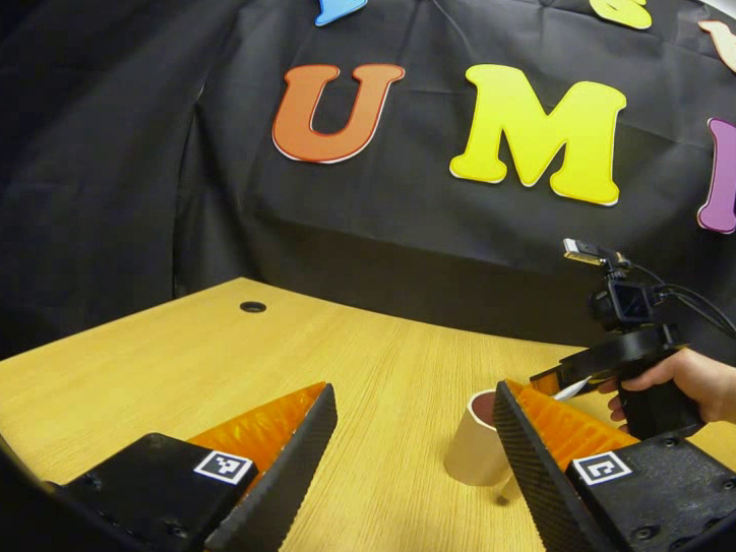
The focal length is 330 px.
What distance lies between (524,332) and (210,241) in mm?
770

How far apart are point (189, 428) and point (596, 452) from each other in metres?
0.346

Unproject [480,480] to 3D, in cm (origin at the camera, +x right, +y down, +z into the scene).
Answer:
(9.3, 22.1, 23.5)

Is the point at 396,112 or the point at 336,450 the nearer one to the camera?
the point at 336,450

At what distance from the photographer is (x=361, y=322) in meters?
0.606

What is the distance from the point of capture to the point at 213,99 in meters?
0.616

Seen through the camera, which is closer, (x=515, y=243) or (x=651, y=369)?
(x=651, y=369)

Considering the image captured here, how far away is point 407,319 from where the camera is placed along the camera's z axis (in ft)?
2.127

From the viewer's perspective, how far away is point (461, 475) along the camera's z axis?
0.804 ft

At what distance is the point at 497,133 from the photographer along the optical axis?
0.546 m

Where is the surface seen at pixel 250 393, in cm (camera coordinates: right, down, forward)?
(-14.6, 16.0, 35.2)

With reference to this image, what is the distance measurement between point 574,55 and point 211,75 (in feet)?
2.831

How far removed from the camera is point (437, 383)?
1.399ft

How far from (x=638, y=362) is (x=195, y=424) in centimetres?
41.1

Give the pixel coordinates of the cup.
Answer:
(480,440)

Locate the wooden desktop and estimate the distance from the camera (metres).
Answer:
[201, 360], 0.392 metres

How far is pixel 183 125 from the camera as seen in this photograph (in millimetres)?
606

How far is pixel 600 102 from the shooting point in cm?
45.3

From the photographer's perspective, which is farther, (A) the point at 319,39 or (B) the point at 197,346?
(A) the point at 319,39
